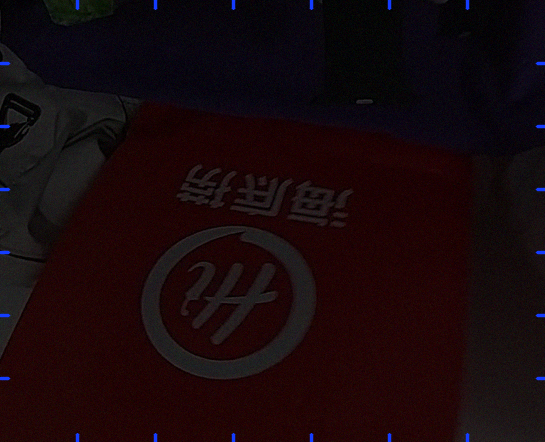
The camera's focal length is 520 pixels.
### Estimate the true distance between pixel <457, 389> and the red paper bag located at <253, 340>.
About 9.3 cm.

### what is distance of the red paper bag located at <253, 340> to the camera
About 23.7 cm.

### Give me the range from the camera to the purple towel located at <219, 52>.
About 32.0 cm.

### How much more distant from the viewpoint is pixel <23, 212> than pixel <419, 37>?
About 6.3 cm.

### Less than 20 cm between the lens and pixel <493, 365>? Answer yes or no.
No.

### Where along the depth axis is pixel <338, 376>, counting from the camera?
About 22.2 cm.

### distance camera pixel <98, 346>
About 24.5 cm.

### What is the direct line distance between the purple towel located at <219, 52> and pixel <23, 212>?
About 17.5 cm.

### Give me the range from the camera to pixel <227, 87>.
About 31.8 cm.

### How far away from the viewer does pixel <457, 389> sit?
About 21.2 cm.

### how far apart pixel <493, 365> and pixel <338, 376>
About 14.5 cm.

